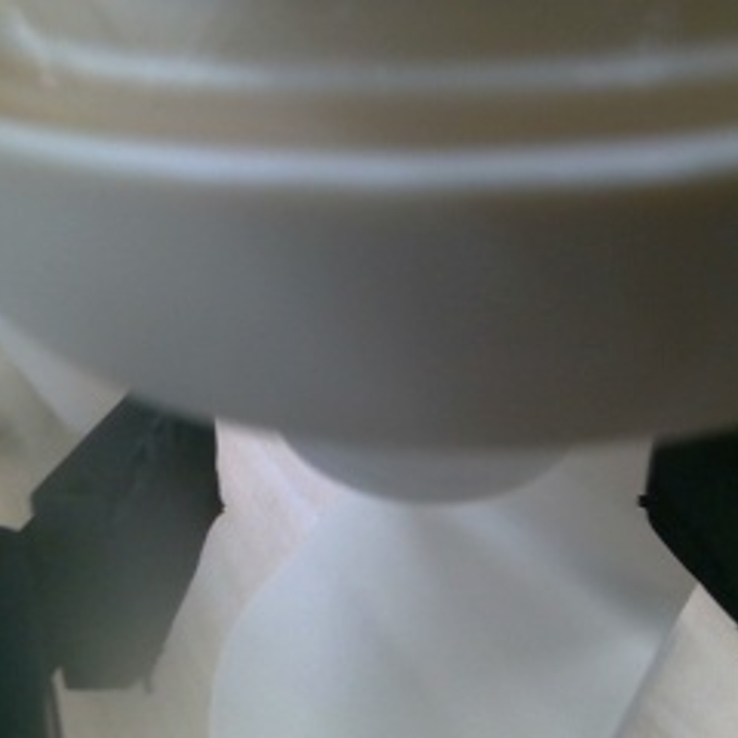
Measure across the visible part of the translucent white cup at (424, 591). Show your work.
True size ≈ 12.2 cm
Edges: (259, 591), (690, 591)
Apparent size = 690 − 259 = 431 px
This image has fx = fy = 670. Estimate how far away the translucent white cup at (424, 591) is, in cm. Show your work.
Depth = focal length × true size / apparent size = 670 × 12.2 / 431 = 19.0 cm
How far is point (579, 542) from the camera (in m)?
0.191
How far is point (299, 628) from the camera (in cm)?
19.3
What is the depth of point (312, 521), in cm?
22.5
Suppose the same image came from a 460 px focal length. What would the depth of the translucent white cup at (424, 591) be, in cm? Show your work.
Depth = focal length × true size / apparent size = 460 × 12.2 / 431 = 13.0 cm
